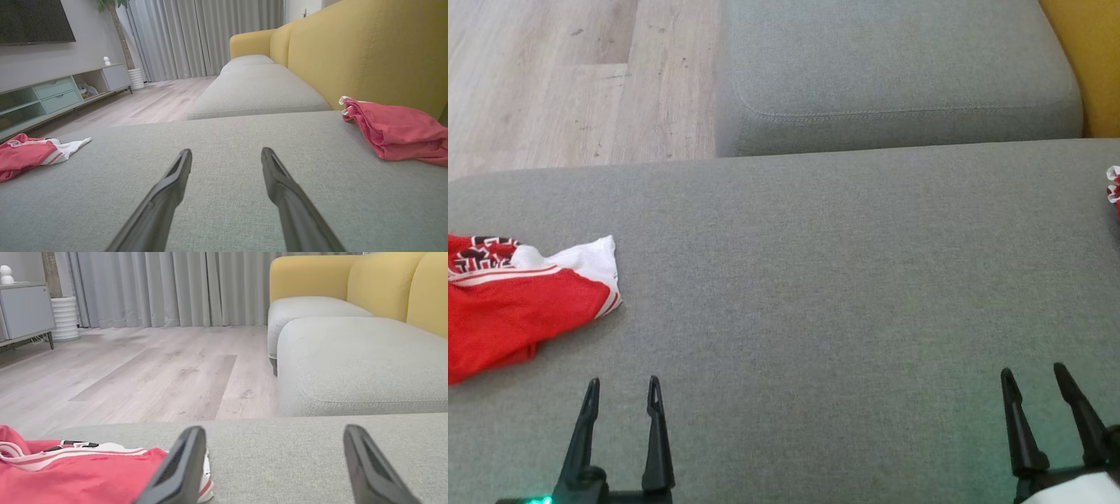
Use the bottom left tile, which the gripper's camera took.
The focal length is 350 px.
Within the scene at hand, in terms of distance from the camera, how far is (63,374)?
87.25 inches

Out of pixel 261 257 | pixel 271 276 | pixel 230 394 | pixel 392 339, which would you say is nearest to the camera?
pixel 392 339

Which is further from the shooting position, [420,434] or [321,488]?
[420,434]

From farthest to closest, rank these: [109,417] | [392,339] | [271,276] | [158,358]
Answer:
1. [271,276]
2. [158,358]
3. [109,417]
4. [392,339]

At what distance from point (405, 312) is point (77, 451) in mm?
1697

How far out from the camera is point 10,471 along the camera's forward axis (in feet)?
1.084

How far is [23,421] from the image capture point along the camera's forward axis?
5.061 ft

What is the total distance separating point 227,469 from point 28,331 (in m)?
2.675

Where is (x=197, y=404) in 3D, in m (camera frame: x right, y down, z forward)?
(-0.115, 0.122, 1.627)

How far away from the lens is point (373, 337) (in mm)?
1011

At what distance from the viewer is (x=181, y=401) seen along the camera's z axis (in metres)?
1.675

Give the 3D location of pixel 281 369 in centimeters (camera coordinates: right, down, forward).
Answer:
(18.7, -2.8, 112.0)

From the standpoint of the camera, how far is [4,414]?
1.638 metres

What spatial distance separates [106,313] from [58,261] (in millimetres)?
646

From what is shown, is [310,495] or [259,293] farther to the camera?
[259,293]

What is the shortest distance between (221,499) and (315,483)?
0.087 meters

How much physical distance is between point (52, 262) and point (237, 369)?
199.4 cm

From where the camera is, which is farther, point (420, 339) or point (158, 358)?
point (158, 358)

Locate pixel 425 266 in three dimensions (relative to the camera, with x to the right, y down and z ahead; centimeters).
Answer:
(85.1, -47.7, 142.1)

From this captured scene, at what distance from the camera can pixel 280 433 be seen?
1.426 feet

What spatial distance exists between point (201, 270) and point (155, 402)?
2347 mm

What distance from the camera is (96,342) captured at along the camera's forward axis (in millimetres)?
3108

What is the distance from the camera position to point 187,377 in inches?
80.32
